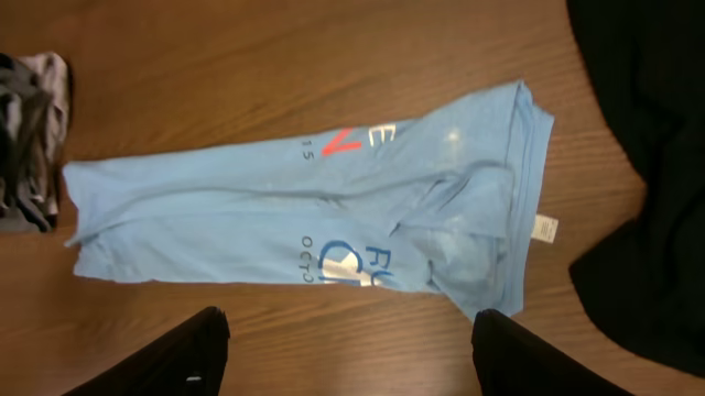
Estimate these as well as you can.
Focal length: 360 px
What distance is the black garment at 637,275 from the robot's fingertips, in cm?
approx. 38.3 cm
How far do the fingertips need to slide left or right to match up with the blue cloth at 390,205, in cm?
4.9 cm to the right
Measured only along the gripper's pointing direction, how far away from the fingertips is the blue cloth at 390,205, in cm?
approx. 32.8 cm
